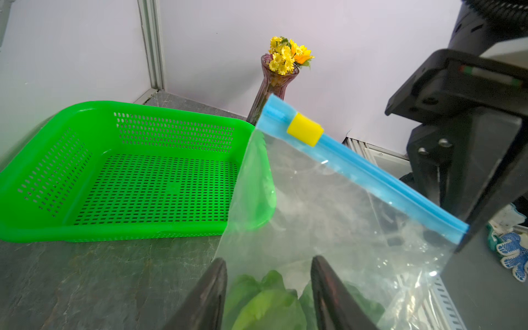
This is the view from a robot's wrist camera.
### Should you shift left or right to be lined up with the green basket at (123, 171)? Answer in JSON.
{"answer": "left"}

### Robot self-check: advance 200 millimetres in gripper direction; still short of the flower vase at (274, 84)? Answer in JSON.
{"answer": true}

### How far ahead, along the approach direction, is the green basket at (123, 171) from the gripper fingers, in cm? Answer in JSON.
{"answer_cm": 27.4}

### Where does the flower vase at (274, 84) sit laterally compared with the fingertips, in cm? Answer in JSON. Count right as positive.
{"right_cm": 1.9}

